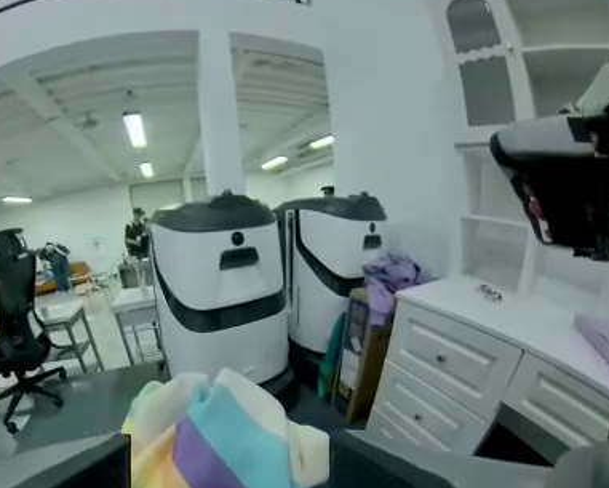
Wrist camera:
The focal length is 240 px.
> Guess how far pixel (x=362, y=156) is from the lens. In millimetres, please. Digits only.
1828
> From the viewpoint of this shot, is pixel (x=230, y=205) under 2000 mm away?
yes
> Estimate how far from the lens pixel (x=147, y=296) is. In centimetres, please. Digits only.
155.6
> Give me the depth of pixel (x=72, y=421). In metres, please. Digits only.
0.735
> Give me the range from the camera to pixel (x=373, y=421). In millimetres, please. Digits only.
807
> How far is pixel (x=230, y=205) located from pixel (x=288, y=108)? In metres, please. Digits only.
3.513
